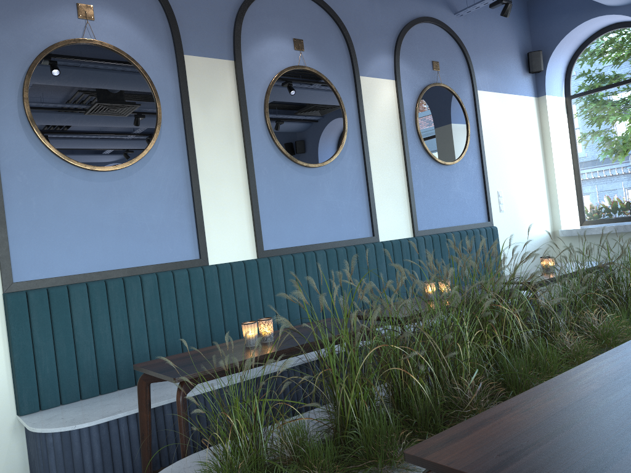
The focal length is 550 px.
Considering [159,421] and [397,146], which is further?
[397,146]

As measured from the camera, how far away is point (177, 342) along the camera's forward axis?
3.67 m

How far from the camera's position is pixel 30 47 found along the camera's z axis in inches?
131

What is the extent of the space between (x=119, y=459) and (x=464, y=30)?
17.7 feet

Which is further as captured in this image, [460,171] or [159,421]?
[460,171]

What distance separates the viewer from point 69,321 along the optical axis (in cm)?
327

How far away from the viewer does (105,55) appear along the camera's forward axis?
3581 mm

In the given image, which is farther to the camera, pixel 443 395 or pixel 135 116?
pixel 135 116

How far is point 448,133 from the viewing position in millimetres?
5715

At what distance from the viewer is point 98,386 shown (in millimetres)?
3345

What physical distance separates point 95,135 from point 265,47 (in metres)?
1.59

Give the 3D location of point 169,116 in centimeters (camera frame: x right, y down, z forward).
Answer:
(-103, -85, 384)

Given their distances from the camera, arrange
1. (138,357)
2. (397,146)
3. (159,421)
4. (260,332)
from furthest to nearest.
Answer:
(397,146) > (138,357) > (159,421) > (260,332)

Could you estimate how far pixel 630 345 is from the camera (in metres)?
1.92

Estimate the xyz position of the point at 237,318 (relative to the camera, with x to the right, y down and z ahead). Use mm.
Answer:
(-567, 594, 3975)

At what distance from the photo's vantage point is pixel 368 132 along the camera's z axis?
502cm

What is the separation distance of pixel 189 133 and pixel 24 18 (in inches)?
47.1

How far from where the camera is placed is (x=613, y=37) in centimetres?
659

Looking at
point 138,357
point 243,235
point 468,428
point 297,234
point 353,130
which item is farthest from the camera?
point 353,130

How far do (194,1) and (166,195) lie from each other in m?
1.48

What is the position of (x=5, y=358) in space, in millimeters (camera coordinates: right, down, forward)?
(-1769, 695, 3121)

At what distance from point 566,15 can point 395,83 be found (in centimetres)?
279

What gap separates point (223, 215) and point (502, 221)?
3548 millimetres
